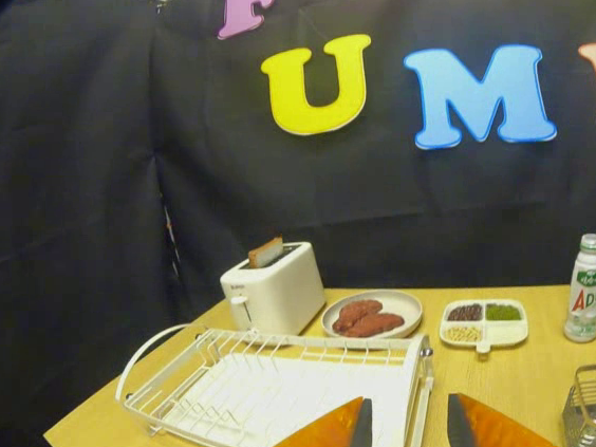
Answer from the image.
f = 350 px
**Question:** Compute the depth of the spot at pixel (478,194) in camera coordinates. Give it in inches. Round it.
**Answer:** 30 in

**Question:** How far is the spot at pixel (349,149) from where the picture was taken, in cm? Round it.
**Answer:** 89 cm

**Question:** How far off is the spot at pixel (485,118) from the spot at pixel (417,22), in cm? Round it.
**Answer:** 37 cm

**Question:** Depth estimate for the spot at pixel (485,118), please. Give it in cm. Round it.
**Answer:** 73 cm

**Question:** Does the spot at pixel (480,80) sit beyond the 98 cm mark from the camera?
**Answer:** no

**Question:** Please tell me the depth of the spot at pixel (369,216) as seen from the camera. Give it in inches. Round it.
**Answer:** 35 in

